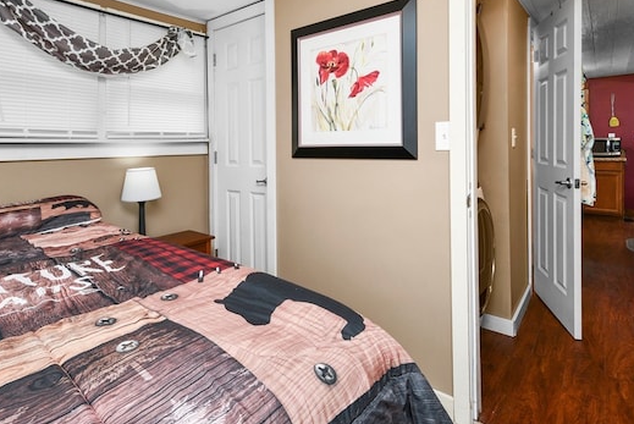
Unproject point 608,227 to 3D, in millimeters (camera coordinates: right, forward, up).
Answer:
(3925, 5737, -205)

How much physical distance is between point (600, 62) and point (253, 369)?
21.7ft

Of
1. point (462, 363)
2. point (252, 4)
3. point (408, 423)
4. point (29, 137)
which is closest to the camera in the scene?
point (408, 423)

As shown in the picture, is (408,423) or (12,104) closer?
(408,423)

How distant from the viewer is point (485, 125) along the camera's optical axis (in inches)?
106

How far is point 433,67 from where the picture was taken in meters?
1.89

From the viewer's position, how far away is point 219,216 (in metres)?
3.29

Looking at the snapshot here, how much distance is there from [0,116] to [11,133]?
10 cm

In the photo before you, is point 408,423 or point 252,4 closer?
point 408,423

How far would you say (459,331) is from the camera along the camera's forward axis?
1909 millimetres

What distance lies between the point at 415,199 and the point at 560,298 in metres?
1.56

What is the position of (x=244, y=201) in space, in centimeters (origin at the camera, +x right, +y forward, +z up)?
(-55, 308, 9)

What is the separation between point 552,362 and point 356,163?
1568mm

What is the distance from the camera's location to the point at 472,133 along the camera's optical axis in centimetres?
184

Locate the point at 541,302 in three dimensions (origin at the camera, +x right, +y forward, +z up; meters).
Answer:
(1.72, 3.26, -0.69)

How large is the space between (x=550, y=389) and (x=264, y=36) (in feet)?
8.81

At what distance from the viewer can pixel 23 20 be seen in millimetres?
2109

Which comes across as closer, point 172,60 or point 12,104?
point 12,104

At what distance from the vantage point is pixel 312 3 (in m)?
2.32

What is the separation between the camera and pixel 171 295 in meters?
1.32

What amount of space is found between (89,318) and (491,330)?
2.49m

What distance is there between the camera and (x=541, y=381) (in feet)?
7.22

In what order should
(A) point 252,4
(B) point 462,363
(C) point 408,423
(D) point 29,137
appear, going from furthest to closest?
(A) point 252,4
(D) point 29,137
(B) point 462,363
(C) point 408,423
